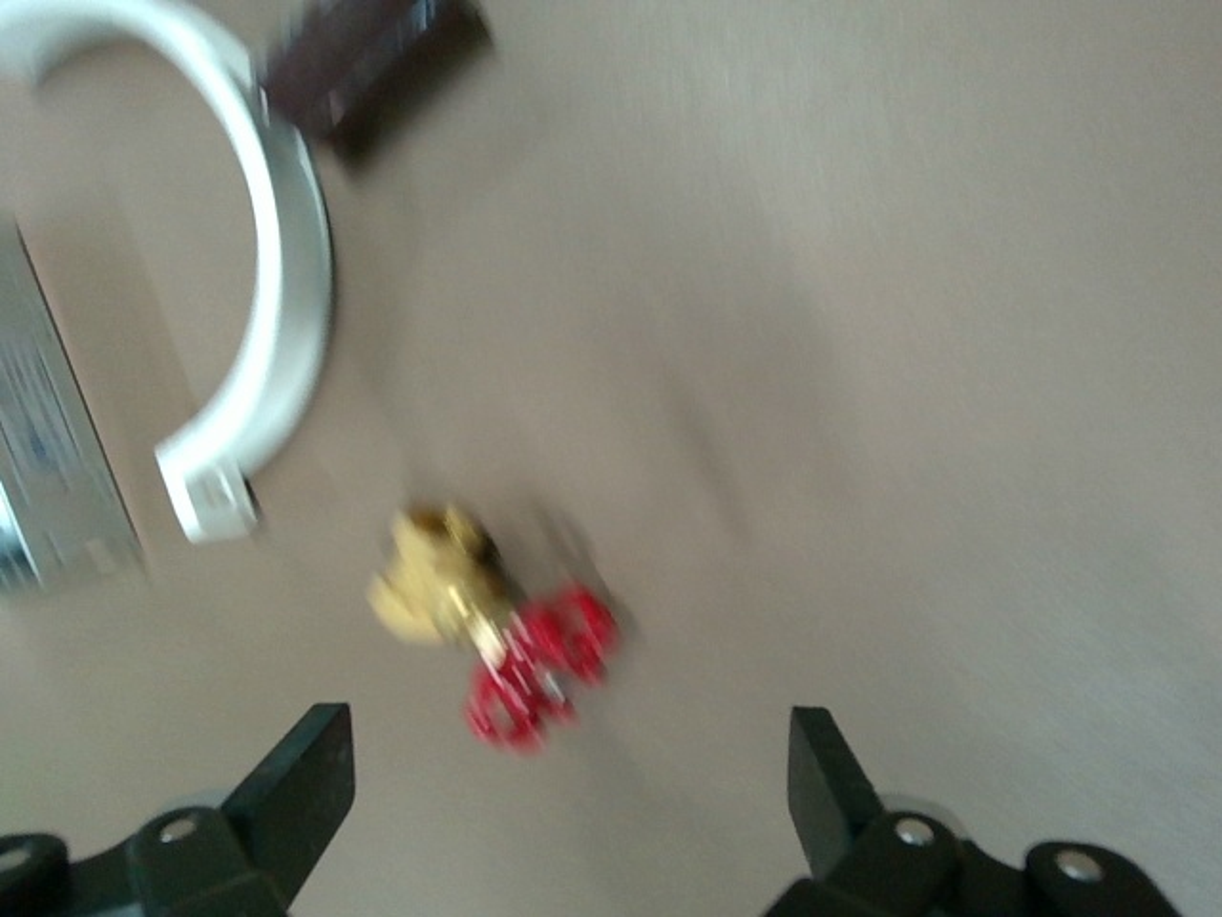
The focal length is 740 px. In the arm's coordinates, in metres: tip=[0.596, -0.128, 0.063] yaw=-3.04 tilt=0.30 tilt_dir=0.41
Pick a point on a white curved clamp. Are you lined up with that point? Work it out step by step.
White curved clamp: pixel (260, 400)
Going straight down, the gripper lands at: (646, 629)
Gap right in the image ≈ -0.118 m
Gap up in the image ≈ 0.071 m
Image right, in the arm's axes = (cos(yaw), sin(yaw)) = (cos(-3.04), sin(-3.04)) = (-0.995, -0.101)
Image up, in the arm's axes = (-sin(yaw), cos(yaw)) = (0.101, -0.995)
Move = gap right × image right + gap up × image up = -0.118 × (-0.995, -0.101) + 0.071 × (0.101, -0.995) = (0.125, -0.059) m
New position = tip + move = (0.596, -0.128) + (0.125, -0.059) = (0.721, -0.187) m
Length of the move = √(0.125² + (-0.059)²) = 0.138 m
Lined up (within 0.02 m)? 0.138 ≥ 0.02, so no
